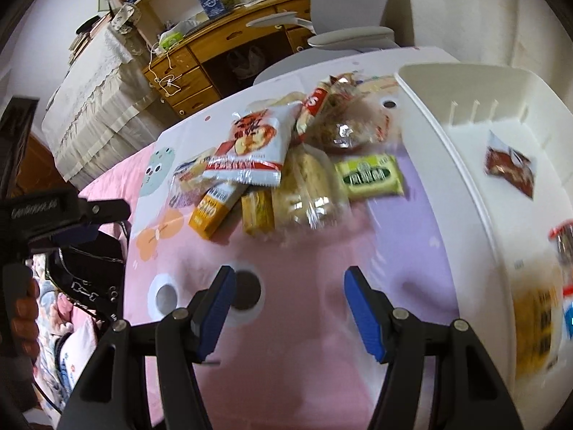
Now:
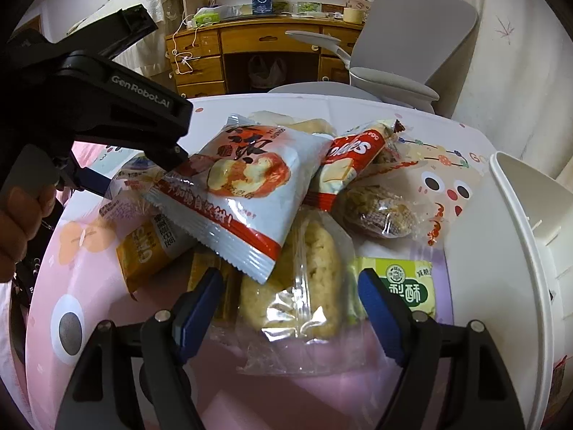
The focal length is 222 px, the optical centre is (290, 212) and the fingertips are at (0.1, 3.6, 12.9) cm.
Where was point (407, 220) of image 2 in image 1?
[363, 133]
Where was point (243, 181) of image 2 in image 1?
[254, 143]
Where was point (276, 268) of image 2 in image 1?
[284, 180]
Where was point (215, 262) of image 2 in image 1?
[255, 196]
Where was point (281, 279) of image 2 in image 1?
[290, 188]
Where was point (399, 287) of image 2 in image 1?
[368, 174]
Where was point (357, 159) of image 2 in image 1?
[311, 109]
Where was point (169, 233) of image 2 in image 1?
[223, 194]
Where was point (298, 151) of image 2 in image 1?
[277, 118]
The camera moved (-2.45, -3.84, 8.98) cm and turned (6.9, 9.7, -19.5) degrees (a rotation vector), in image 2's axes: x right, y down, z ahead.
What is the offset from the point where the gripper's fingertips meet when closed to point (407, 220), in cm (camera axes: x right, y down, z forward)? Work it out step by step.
In image 1: (363, 133)
Lens distortion: large, but it mostly cancels out here
Corrected for the turn = (363, 133) rotated by (-6.9, -9.7, 19.5) degrees = (338, 185)
Shift in x = 338 − 407 = -69 px
Pixels from centre = 338 − 290 = 48 px
Depth = (focal length × move right − pixels from centre × move ahead) ÷ shift = (222 × (-2.45) − 48 × 8.98) ÷ (-69) = (-543.9 − 431.04) ÷ (-69) = -974.94 ÷ (-69) = 14.1 cm
Right of the camera ≈ 8.3 cm
Down from the camera ≈ 0.5 cm
Offset = (right, down, depth) − fingertips = (8.3, 0.5, 14.1) − (0.1, 3.6, 12.9) = (8.2, -3.1, 1.2) cm
Between the fingers? no
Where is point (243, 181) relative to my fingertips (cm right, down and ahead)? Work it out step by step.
In image 1: (254, 143)
Lens distortion: too large to triangulate
Depth by eye ≈ 11.0 cm
Right of the camera = (x − centre x) × depth ÷ focal length = (243 − 290) × 11.0 ÷ 222 = -2.3 cm
Down from the camera = (y − centre y) × depth ÷ focal length = (181 − 212) × 11.0 ÷ 222 = -1.5 cm
Offset = (right, down, depth) − fingertips = (-2.3, -1.5, 11.0) − (0.1, 3.6, 12.9) = (-2.4, -5.1, -1.9) cm
Between the fingers? no
